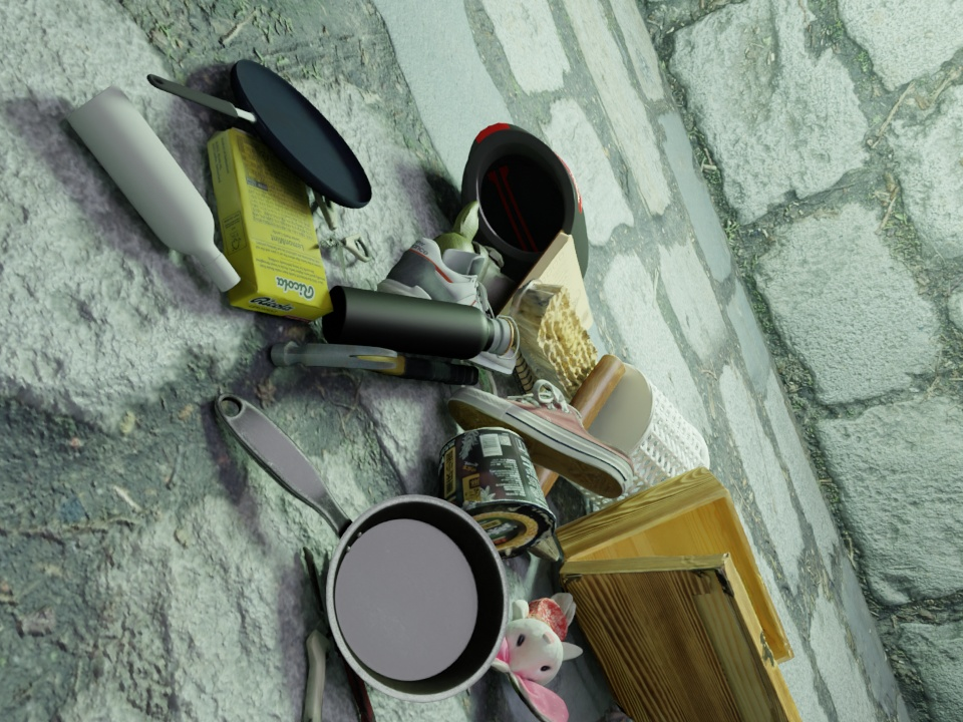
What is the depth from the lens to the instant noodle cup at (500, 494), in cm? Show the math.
Edge pixels: (466, 431), (518, 555)
Physical size across the view ≈ 15.4 cm
Size in the image = sqrt((518 - 466)^2 + (555 - 431)^2) = 134 px
Focal length ≈ 920 px
Distance from the camera = focal length * physical size / size in the image = 920 * 15.4 / 134 = 105.7 cm
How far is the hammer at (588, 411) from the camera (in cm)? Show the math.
Edge pixels: (616, 357), (539, 481)
Physical size across the view ≈ 19.4 cm
Size in the image = sqrt((616 - 539)^2 + (481 - 357)^2) = 146 px
Distance from the camera = focal length * physical size / size in the image = 920 * 19.4 / 146 = 122.2 cm
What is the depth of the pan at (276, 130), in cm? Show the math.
Edge pixels: (151, 74), (359, 208)
Physical size across the view ≈ 24.4 cm
Size in the image = sqrt((359 - 151)^2 + (208 - 74)^2) = 247 px
Distance from the camera = focal length * physical size / size in the image = 920 * 24.4 / 247 = 90.9 cm
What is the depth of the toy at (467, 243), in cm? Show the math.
Edge pixels: (457, 214), (499, 310)
Physical size across the view ≈ 13.7 cm
Size in the image = sqrt((499 - 457)^2 + (310 - 214)^2) = 105 px
Distance from the camera = focal length * physical size / size in the image = 920 * 13.7 / 105 = 120.0 cm
